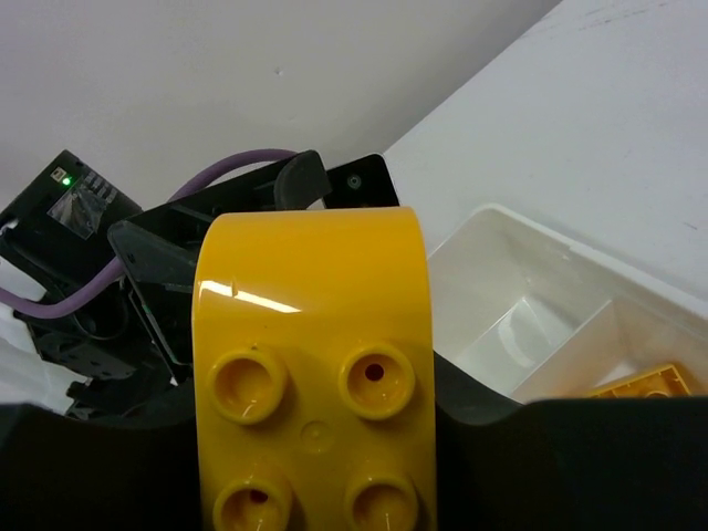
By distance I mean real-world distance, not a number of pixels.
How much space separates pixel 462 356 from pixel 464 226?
0.108m

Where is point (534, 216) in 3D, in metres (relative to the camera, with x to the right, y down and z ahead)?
(0.160, -0.047, 0.391)

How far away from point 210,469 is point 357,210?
5.3 centimetres

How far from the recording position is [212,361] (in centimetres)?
7.1

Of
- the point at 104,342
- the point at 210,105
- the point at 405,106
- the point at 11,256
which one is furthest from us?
the point at 405,106

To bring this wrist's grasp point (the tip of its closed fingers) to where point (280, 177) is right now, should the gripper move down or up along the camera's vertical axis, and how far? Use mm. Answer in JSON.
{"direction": "up", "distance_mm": 55}

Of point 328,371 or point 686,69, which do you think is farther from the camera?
point 686,69

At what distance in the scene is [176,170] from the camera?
631 millimetres

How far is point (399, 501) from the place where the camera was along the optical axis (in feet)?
0.234

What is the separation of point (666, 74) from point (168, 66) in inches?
22.02

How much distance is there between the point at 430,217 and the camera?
0.477 m

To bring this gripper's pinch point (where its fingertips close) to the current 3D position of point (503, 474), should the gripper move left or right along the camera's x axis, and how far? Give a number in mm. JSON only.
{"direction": "right", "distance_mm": 19}

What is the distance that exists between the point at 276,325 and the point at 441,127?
55.7cm

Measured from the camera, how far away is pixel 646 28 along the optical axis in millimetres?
458

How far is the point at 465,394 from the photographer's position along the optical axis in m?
0.080

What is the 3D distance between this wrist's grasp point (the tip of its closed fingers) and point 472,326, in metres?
0.215

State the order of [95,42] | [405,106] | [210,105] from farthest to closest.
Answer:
[405,106]
[210,105]
[95,42]

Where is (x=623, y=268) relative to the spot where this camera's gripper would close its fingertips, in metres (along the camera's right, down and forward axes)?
(0.136, -0.019, 0.064)

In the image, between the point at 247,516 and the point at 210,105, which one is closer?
the point at 247,516

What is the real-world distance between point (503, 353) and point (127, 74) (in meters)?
0.555

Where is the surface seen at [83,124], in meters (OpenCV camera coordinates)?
(-0.356, -0.188, 0.564)

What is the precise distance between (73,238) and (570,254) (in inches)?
10.28

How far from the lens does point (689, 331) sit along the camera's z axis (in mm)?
193

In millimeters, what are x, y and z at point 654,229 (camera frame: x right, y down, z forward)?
(218, -29, 316)

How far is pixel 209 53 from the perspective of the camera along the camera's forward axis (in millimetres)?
566

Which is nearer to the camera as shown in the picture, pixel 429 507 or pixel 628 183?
pixel 429 507

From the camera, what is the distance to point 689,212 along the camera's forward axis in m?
0.308
